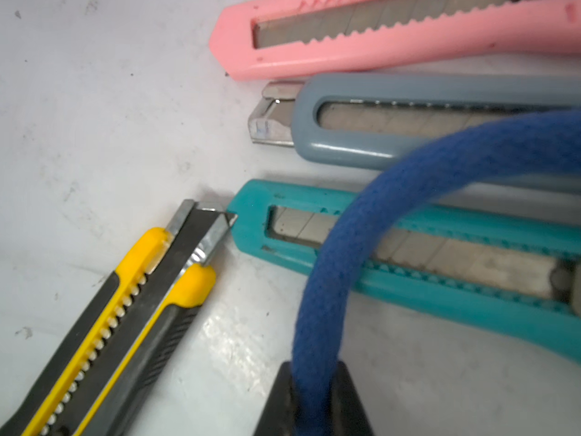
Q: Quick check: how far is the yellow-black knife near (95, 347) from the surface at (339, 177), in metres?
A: About 0.09 metres.
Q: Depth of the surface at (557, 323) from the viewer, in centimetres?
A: Close to 7 centimetres.
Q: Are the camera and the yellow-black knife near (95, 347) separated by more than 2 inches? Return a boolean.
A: true
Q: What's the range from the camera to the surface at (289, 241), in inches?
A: That's 4 inches.
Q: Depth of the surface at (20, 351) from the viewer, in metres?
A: Estimated at 0.13 metres.
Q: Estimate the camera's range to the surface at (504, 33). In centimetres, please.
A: About 8 centimetres.
